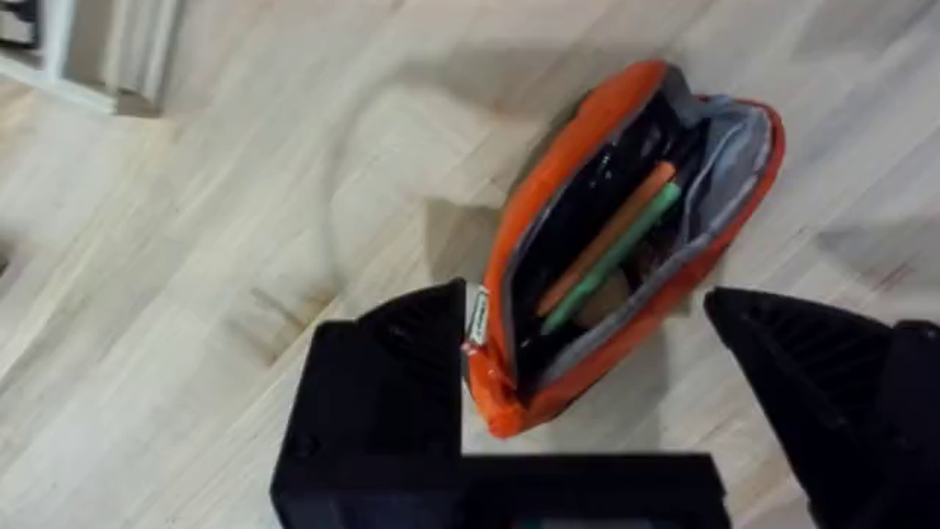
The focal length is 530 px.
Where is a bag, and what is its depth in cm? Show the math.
Position in the image: (702, 141)
Edges: (479, 406), (713, 97)
Span in the image = √((713 − 479)² + (406 − 97)²) = 388 px
True span ≈ 22.0 cm
Depth = focal length × true span ÷ span in the image = 530 × 22.0 ÷ 388 = 30.1 cm
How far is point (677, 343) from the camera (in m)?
0.353
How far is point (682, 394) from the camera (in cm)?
35.9
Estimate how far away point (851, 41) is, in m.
0.315
